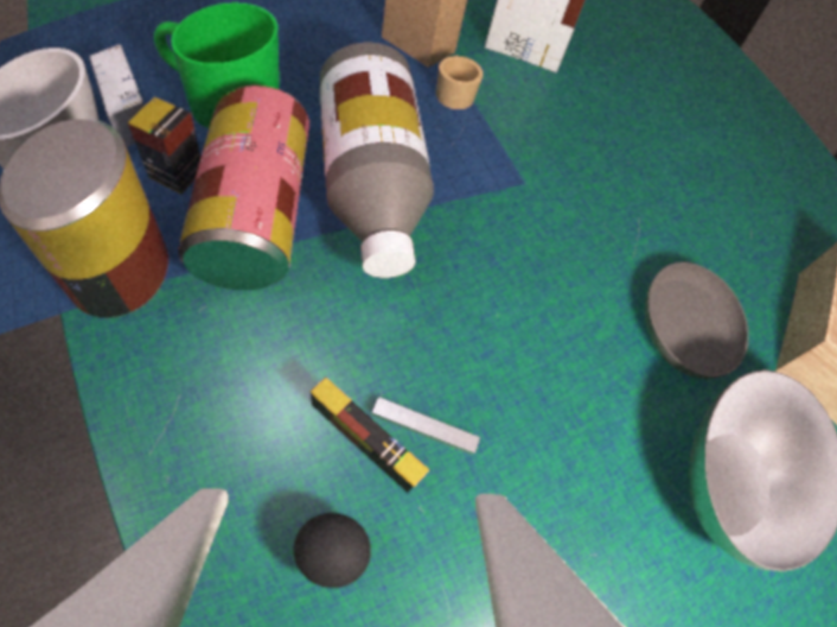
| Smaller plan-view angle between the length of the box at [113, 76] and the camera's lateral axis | 60° |
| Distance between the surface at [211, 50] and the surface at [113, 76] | 8.1 centimeters |
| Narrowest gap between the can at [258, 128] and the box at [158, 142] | 0.9 centimeters |
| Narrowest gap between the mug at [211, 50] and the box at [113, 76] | 2.6 centimeters |
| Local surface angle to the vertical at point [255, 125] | 83° |
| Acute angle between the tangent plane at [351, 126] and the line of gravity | 59° |
